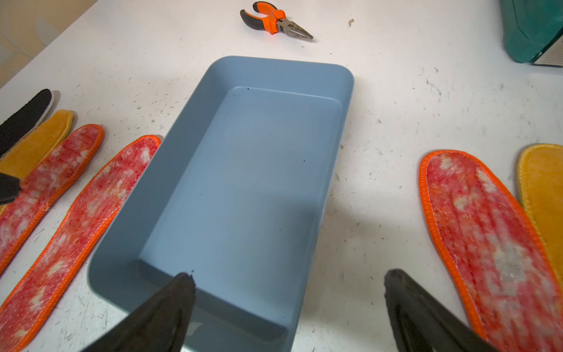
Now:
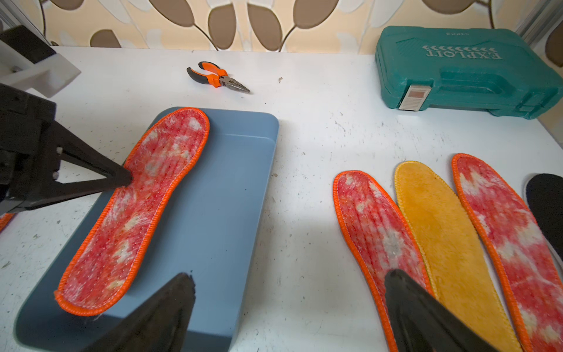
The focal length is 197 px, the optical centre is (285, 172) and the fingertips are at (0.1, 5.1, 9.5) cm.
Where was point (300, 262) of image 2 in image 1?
[368, 259]
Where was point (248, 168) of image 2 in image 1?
[307, 135]
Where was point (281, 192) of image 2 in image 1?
[347, 169]
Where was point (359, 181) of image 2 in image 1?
[461, 166]
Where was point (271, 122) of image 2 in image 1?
[341, 77]
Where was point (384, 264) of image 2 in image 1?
[494, 288]
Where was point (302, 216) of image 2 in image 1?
[374, 202]
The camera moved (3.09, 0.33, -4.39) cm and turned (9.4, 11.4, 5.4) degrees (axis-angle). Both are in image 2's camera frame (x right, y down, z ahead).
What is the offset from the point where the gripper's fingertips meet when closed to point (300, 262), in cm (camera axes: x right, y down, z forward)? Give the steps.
Match in image 1: (368, 259)
Lens distortion: small
Without the rotation = (368, 259) rotated by (-9.4, -11.4, -5.4) degrees = (339, 286)
Disparity in x = 339 − 300 = 39 px
Pixels from centre = 339 − 285 = 54 px
Depth = (focal length × move right − pixels from centre × move ahead) ÷ disparity = (197 × 3.09 − 54 × (-4.39)) ÷ 39 = (608.73 − (-237.06)) ÷ 39 = 845.79 ÷ 39 = 21.7 cm
Right of the camera ≈ 1.6 cm
Down from the camera ≈ 9.2 cm
Offset = (right, down, depth) − fingertips = (1.6, 9.2, 21.7) − (0.1, 5.1, 9.5) = (1.5, 4.1, 12.2) cm
Between the fingers? no
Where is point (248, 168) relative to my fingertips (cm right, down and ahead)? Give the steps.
Match in image 1: (307, 135)
Lens distortion: small
Without the rotation = (307, 135) rotated by (-9.4, -11.4, -5.4) degrees = (266, 168)
Disparity in x = 266 − 248 = 18 px
Pixels from centre = 266 − 285 = -19 px
Depth = (focal length × move right − pixels from centre × move ahead) ÷ disparity = (197 × 3.09 − (-19) × (-4.39)) ÷ 18 = (608.73 − 83.41) ÷ 18 = 525.32 ÷ 18 = 29.2 cm
Right of the camera = (x − centre x) × depth ÷ focal length = (248 − 285) × 29.2 ÷ 197 = -5.5 cm
Down from the camera = (y − centre y) × depth ÷ focal length = (168 − 172) × 29.2 ÷ 197 = -0.6 cm
Offset = (right, down, depth) − fingertips = (-5.5, -0.6, 29.2) − (0.1, 5.1, 9.5) = (-5.6, -5.7, 19.7) cm
Between the fingers? no
